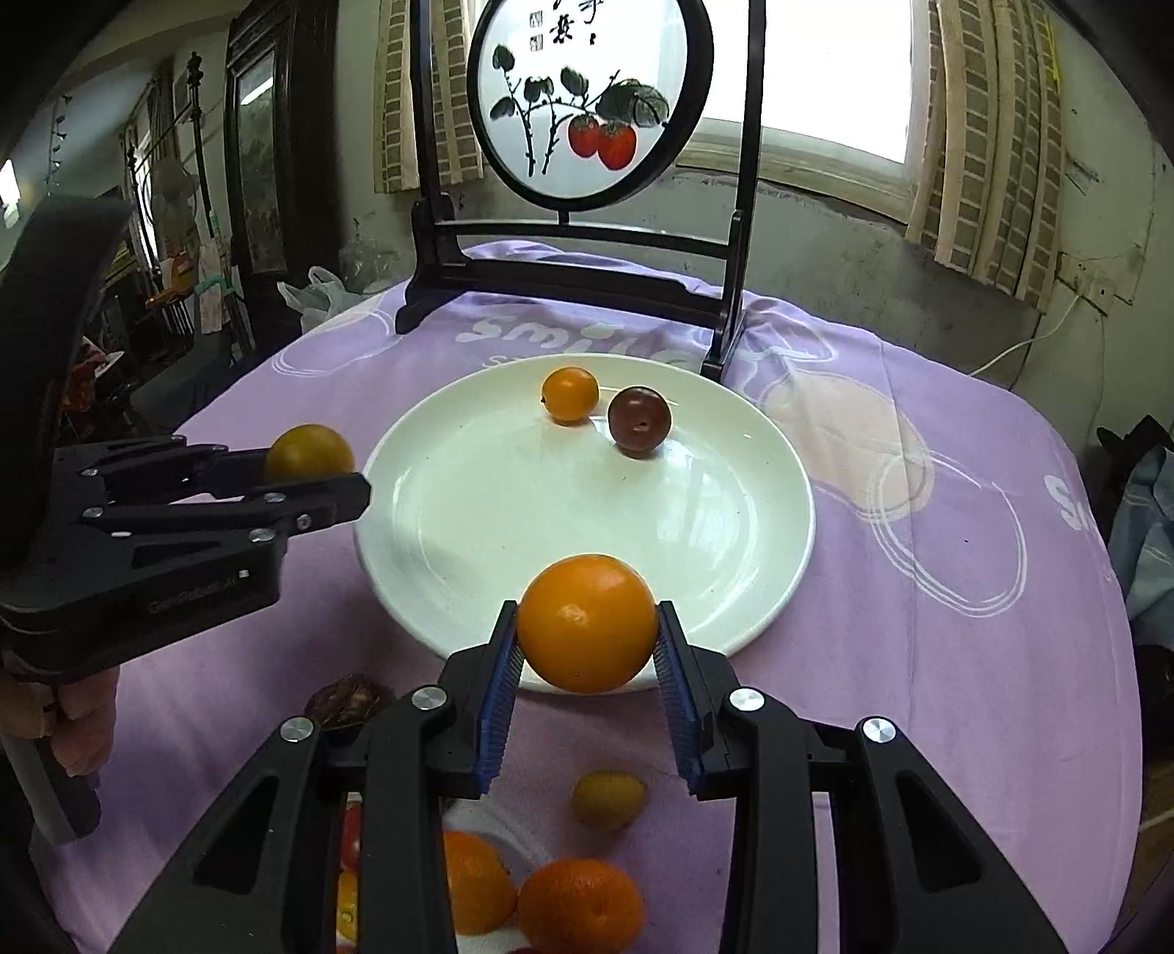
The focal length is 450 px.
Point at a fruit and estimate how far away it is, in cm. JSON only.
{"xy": [588, 610], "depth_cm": 10.1}
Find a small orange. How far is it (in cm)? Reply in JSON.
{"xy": [572, 389], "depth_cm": 29.6}
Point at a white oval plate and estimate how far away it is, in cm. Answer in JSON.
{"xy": [483, 492], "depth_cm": 26.9}
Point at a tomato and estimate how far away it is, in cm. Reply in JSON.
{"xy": [617, 137], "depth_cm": 28.0}
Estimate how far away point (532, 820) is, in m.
0.148
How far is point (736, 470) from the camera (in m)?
0.276
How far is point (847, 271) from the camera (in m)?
0.765
